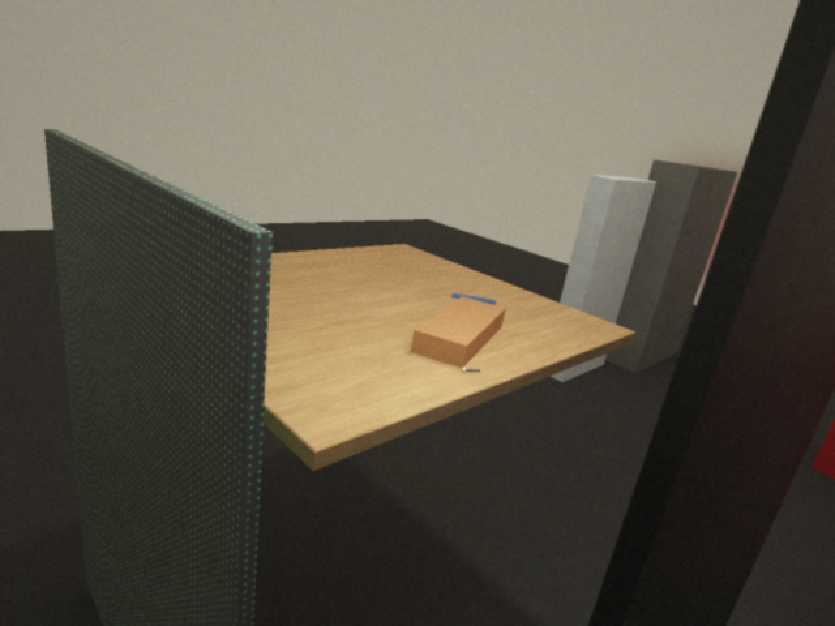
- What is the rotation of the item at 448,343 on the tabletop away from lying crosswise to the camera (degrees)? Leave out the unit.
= 66
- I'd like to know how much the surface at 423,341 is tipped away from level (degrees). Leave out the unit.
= 89
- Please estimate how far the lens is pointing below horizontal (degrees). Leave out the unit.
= 20
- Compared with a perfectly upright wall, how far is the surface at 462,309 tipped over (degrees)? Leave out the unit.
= 90
